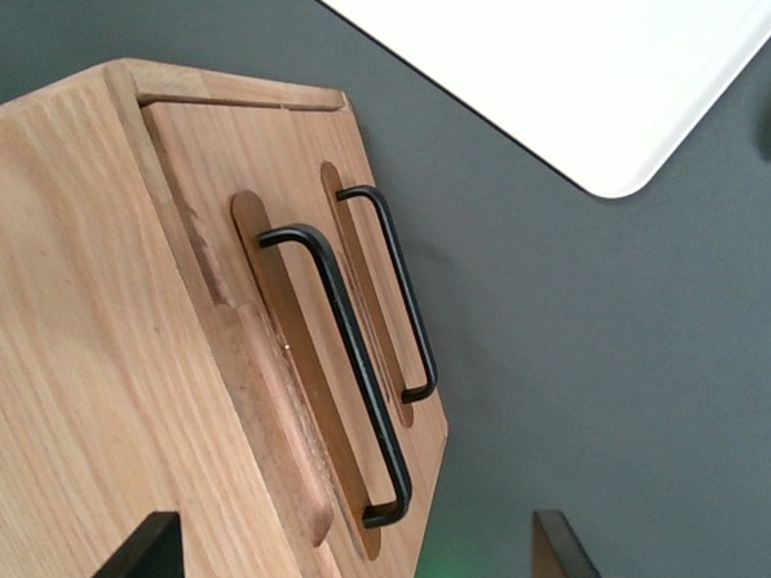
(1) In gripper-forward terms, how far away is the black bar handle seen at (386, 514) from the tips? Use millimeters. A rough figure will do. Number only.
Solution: 157
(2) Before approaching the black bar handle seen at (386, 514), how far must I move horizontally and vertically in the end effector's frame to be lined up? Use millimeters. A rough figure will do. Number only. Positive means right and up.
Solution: [8, -73]
